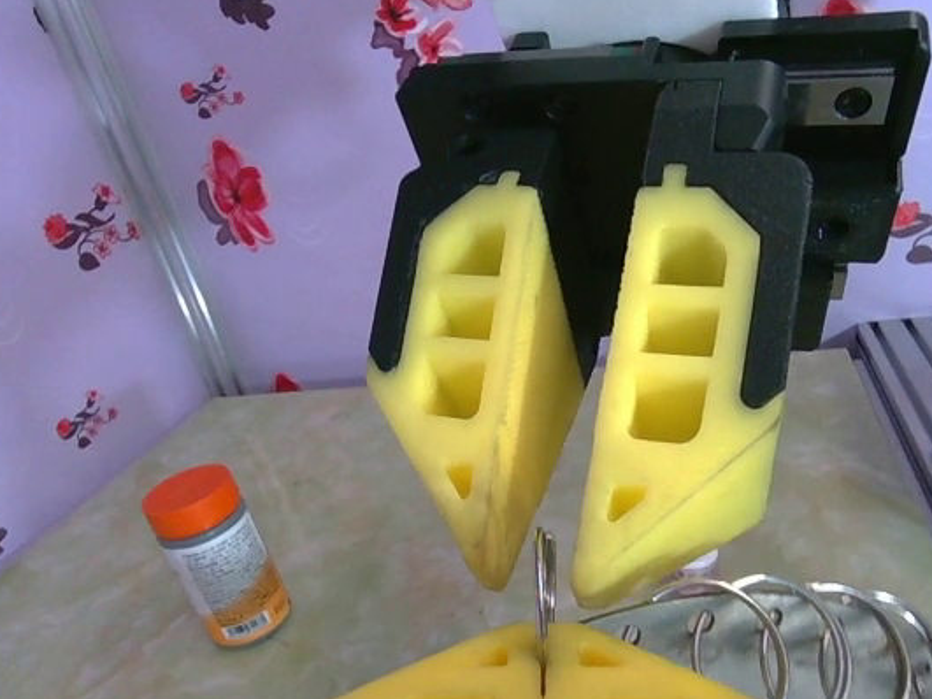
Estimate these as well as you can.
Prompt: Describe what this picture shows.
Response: A robot gripper is seen above a pale marbled surface with a small bottle and some coiled metal wire, in front of a flowery wall.

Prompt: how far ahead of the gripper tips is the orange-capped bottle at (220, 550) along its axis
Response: Roughly 23.6 cm

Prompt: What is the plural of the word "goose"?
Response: The plural of "goose" is "geese".

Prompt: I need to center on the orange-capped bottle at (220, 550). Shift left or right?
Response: Left

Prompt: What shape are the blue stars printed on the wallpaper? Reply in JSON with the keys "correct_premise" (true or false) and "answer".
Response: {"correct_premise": false, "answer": "The wallpaper has no blue stars; it is printed with red and pink flowers."}

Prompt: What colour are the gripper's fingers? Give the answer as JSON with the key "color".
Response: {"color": "yellow"}

